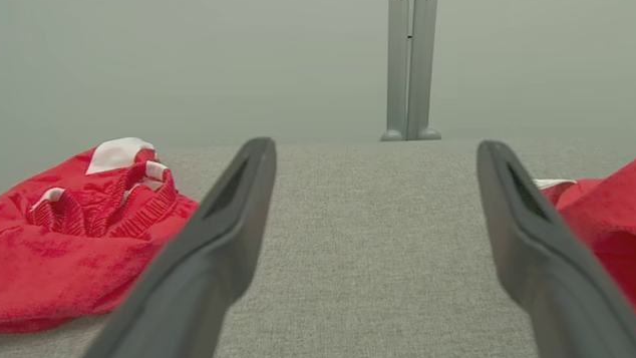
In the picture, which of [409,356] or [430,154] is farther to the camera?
[430,154]

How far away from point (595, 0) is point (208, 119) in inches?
26.44

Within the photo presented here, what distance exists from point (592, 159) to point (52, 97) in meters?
0.787

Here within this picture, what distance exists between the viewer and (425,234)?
36.0cm

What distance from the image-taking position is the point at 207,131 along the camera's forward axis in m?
0.843

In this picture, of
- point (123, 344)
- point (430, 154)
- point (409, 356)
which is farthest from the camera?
point (430, 154)

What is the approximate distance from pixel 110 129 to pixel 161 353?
0.840m

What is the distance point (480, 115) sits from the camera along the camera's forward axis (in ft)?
2.744

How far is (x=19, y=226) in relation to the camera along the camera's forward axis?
0.361 m

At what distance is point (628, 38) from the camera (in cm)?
76.7

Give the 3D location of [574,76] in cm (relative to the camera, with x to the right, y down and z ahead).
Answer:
(44.6, -17.7, 80.0)

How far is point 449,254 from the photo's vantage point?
33.9 cm

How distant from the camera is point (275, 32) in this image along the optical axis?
29.97 inches

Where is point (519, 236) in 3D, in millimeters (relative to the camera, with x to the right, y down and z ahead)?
(34, 10, 81)

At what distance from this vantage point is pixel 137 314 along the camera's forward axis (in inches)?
2.78

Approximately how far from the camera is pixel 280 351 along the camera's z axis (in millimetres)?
283

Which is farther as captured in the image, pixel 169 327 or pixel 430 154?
pixel 430 154

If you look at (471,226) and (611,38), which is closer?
(471,226)

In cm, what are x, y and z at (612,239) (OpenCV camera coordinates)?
(16.1, 3.4, 25.8)

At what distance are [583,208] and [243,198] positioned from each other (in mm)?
242

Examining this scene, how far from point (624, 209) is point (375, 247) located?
0.162 m

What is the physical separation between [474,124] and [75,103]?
67.2 centimetres

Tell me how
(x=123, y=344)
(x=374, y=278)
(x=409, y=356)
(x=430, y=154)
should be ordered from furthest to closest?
(x=430, y=154) → (x=374, y=278) → (x=409, y=356) → (x=123, y=344)
